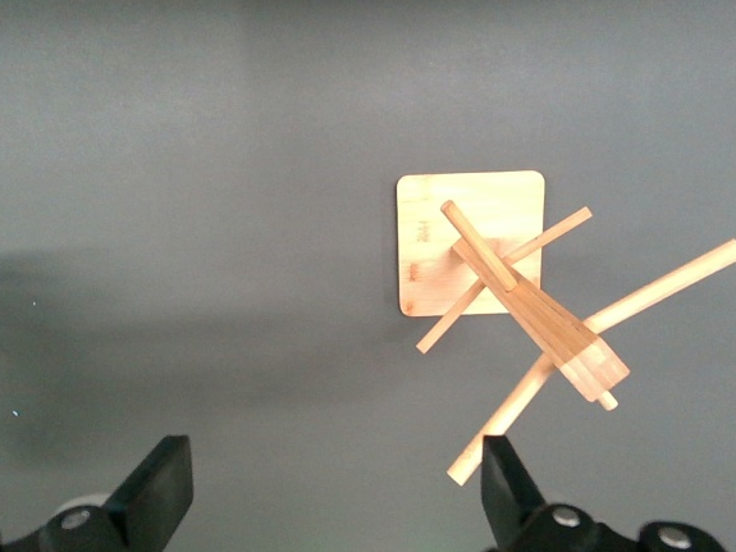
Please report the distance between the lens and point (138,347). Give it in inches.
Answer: 23.5 inches
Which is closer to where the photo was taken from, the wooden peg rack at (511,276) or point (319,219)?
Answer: the wooden peg rack at (511,276)
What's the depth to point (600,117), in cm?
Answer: 53.9 centimeters
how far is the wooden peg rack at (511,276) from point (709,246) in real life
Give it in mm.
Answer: 374 millimeters
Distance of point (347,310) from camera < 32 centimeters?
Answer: no
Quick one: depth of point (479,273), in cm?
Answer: 41.2 centimeters
